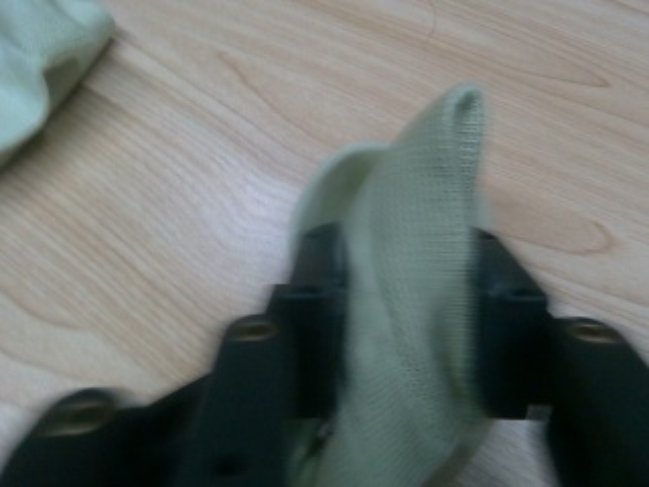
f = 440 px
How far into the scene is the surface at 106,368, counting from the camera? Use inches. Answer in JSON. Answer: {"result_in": 4.2}
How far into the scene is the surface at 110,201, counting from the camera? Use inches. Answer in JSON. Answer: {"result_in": 5.1}
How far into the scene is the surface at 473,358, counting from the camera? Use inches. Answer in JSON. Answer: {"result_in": 2.9}
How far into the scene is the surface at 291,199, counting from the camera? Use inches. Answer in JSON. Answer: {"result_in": 4.8}
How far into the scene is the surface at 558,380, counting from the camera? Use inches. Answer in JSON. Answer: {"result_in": 2.5}
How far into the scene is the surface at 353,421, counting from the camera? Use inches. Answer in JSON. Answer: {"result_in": 3.0}
